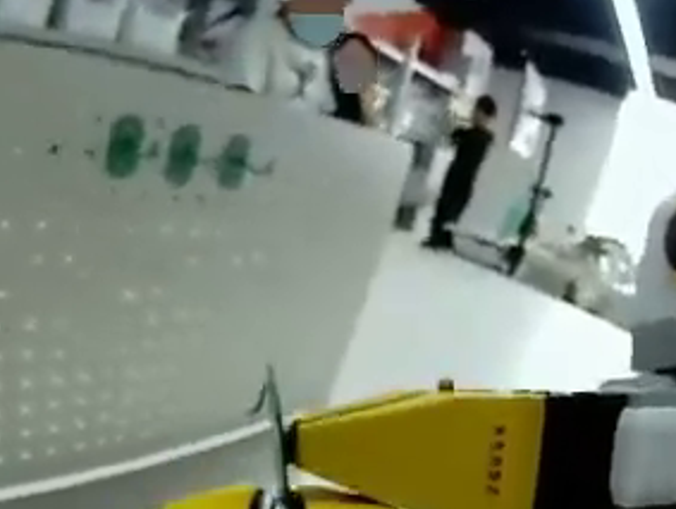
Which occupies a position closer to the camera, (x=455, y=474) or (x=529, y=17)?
(x=455, y=474)

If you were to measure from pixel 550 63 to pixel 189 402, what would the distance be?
18.535 ft

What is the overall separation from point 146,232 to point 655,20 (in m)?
4.689

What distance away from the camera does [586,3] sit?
364.8 cm

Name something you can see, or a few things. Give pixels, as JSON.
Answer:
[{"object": "thin metal hook", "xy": [278, 433]}]

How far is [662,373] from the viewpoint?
5.59 inches

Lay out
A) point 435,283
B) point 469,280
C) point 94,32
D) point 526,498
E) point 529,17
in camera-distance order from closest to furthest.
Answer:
point 526,498, point 435,283, point 469,280, point 94,32, point 529,17

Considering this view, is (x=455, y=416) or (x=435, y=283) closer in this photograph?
(x=455, y=416)

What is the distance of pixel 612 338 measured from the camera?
156.8 cm

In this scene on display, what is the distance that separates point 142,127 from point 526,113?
2087 millimetres

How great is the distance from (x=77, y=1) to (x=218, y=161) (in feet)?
6.446

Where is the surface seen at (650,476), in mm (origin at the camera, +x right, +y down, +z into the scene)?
(64, 43, 80)

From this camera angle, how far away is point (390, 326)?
42.70 inches

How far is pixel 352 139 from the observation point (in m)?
0.508

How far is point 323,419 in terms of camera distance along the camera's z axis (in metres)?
0.099

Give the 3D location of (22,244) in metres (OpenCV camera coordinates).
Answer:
(-0.206, -0.006, 0.288)

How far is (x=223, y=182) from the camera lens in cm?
40.3

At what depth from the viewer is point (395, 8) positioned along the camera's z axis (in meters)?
4.183
